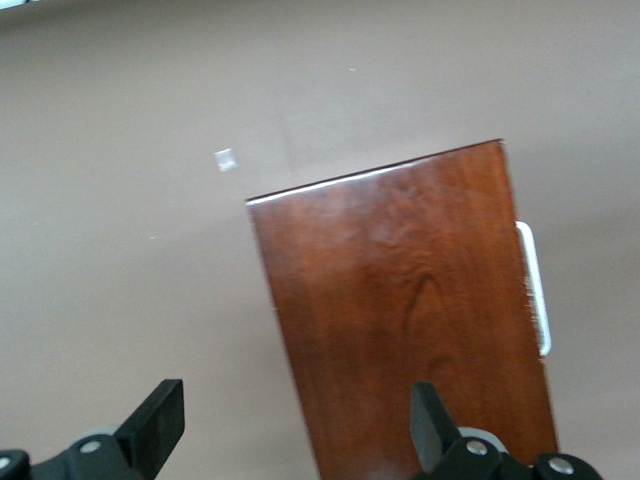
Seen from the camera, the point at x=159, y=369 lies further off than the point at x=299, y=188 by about 24.1 centimetres.
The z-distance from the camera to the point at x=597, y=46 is 55.3 centimetres.
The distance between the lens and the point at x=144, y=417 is 12.2 centimetres.
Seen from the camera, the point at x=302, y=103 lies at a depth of 56.9 centimetres.
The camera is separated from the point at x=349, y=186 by 37.6 centimetres.
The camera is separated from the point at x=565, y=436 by 62.2 centimetres.
